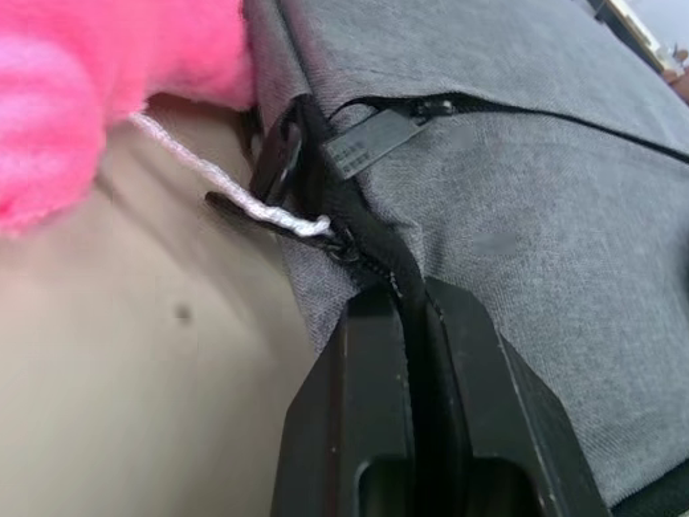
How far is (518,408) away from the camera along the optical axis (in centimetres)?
6.1

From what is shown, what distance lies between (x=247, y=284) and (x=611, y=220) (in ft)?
0.308

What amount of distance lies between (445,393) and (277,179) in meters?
0.052

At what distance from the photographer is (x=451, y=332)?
7.2 centimetres

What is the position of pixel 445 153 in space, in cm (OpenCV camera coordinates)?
(2.2, -2.3, 11.4)

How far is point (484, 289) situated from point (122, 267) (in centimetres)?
6.9

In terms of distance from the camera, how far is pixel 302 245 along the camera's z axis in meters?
0.101

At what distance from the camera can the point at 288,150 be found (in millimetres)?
98

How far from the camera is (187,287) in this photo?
0.346 feet

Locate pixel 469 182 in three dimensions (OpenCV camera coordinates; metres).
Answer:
(0.027, -0.016, 0.112)

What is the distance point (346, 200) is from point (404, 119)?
2.9 centimetres

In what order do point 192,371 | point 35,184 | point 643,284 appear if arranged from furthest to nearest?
point 643,284 → point 192,371 → point 35,184

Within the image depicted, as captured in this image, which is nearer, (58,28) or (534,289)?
(58,28)

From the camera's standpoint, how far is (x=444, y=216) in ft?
0.343

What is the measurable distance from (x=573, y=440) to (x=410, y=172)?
6.1cm

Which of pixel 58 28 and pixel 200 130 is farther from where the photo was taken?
pixel 200 130

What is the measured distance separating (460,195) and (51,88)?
75 millimetres

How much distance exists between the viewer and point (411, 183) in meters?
0.105

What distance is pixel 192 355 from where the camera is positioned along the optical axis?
0.098m

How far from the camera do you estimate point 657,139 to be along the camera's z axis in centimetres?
18.6

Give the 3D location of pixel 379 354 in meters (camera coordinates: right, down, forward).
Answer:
(0.005, 0.012, 0.067)

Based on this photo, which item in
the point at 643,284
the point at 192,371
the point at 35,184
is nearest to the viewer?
the point at 35,184
